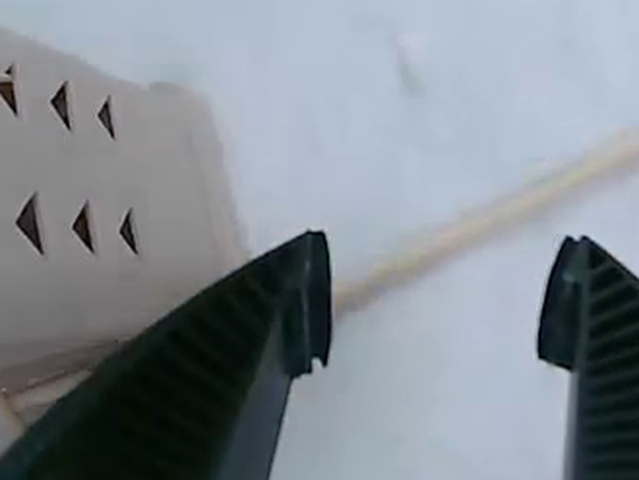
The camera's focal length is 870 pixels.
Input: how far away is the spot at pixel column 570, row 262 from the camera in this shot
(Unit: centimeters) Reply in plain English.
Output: Along the camera's viewing axis, the spot at pixel column 570, row 262 is 12.8 centimeters out.
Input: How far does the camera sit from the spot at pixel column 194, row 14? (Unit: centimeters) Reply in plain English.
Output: Relative to the camera, the spot at pixel column 194, row 14 sits at a depth of 25.0 centimeters.
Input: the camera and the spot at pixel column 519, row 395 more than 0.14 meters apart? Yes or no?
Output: Yes
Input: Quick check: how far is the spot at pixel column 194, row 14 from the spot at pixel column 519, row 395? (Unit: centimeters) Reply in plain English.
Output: The spot at pixel column 519, row 395 lies at a distance from the spot at pixel column 194, row 14 of about 13.8 centimeters.
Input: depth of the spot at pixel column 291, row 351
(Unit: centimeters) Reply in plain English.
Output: The distance from the camera to the spot at pixel column 291, row 351 is 12.7 centimeters.
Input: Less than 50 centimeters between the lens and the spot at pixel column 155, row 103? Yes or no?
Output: Yes
